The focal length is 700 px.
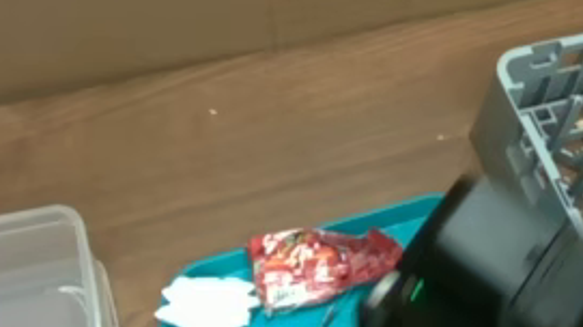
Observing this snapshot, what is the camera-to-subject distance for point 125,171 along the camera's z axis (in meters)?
0.69

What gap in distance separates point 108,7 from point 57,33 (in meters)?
0.06

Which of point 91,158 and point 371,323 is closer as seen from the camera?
point 371,323

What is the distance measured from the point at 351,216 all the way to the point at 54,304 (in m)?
0.27

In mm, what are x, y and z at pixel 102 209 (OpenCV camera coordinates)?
(-169, 44, 671)

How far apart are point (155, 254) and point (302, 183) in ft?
0.48

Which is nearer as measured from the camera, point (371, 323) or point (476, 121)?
point (371, 323)

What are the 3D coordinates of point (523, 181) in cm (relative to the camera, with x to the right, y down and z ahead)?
(20.3, 1.5, 59.1)

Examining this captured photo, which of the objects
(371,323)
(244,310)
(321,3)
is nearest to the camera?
(371,323)

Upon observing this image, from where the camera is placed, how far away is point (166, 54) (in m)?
0.75

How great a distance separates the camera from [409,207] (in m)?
0.64

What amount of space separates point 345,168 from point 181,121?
0.17 metres

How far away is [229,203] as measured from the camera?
66.7cm

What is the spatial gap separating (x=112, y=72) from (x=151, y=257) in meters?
0.21

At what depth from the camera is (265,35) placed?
755 millimetres

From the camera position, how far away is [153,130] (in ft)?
2.35

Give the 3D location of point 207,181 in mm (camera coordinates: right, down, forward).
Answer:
(-76, 19, 682)

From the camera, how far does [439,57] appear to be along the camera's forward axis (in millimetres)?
754

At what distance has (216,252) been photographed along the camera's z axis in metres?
0.64

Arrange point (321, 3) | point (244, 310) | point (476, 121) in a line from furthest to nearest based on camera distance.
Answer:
point (321, 3)
point (476, 121)
point (244, 310)

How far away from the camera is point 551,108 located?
0.67 metres

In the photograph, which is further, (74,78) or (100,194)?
(74,78)

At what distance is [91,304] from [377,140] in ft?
1.04
